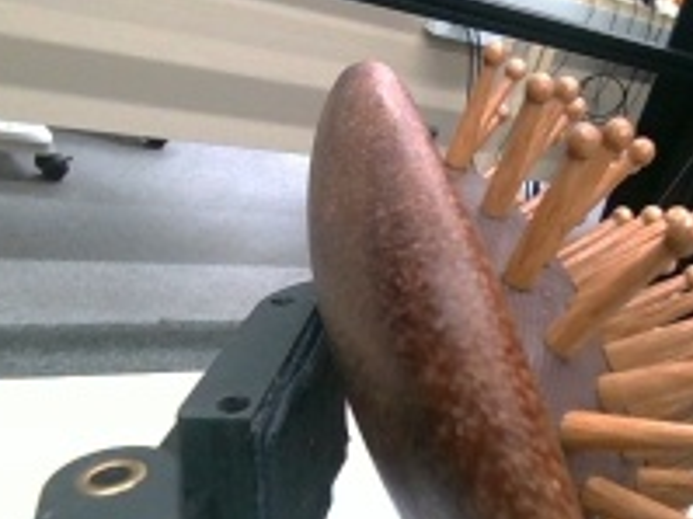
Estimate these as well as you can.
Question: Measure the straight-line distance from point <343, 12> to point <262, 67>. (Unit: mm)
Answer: I get 163 millimetres.

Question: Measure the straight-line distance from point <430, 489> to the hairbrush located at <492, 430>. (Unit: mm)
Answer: I get 9 millimetres.

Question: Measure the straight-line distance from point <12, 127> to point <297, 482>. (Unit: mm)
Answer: I get 1805 millimetres.

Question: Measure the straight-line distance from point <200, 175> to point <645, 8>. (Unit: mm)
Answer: I get 1124 millimetres.

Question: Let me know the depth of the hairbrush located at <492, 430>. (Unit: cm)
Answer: 6.1 centimetres, roughly.

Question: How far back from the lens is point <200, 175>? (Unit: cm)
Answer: About 197.2 centimetres.

